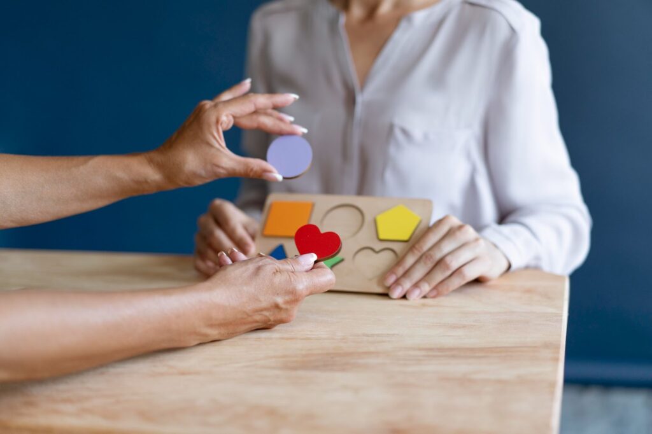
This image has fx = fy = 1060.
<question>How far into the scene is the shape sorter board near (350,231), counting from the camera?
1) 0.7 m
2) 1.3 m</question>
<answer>2</answer>
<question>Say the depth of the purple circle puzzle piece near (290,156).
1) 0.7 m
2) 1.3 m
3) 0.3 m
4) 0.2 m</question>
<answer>2</answer>
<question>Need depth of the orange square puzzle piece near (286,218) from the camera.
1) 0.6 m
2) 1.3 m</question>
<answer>2</answer>
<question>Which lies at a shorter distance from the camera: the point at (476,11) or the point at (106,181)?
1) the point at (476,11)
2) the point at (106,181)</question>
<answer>2</answer>
